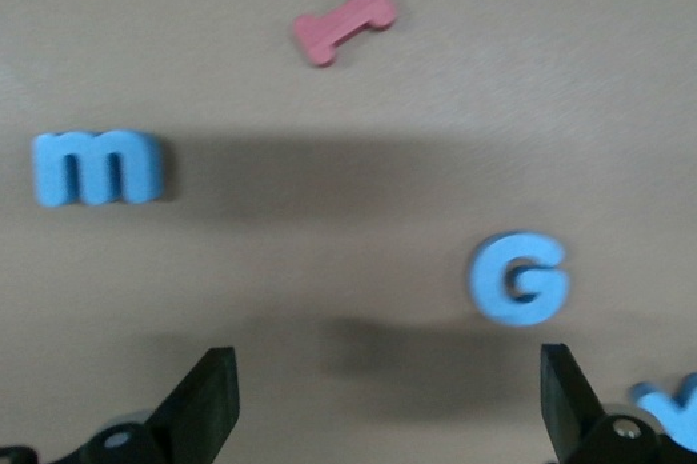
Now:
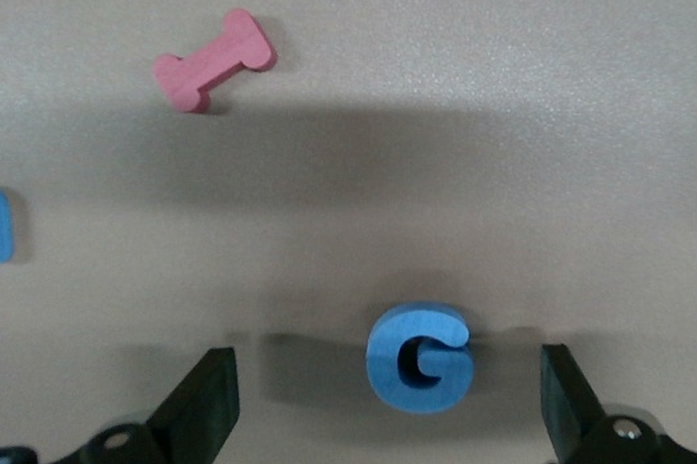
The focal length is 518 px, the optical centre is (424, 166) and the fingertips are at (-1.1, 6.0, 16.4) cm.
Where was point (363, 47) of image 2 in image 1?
[466, 15]
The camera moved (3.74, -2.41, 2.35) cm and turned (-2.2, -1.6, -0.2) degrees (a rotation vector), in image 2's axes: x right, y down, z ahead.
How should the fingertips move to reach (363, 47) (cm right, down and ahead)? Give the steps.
In image 1: (466, 15)
Lens distortion: small
Corrected for the turn = (466, 15) rotated by (2.2, 1.6, 0.2) degrees = (482, -7)
Shift in x = 482 - 363 = 119 px
Pixels from centre = 482 - 424 = 58 px
Depth = (focal length · move right - pixels from centre · move ahead) / shift = (518 · 3.74 - 58 · 2.35) / 119 = (1937.32 - 136.3) / 119 = 1801.02 / 119 = 15.1 cm
Right of the camera = (x - centre x) · depth / focal length = (363 - 424) · 15.1 / 518 = -1.8 cm
Down from the camera = (y - centre y) · depth / focal length = (47 - 166) · 15.1 / 518 = -3.5 cm
Offset = (right, down, depth) - fingertips = (-1.8, -3.5, 15.1) - (-1.1, 6.0, 16.4) = (-0.7, -9.5, -1.3) cm
Would closing now pinch that exact spot? no
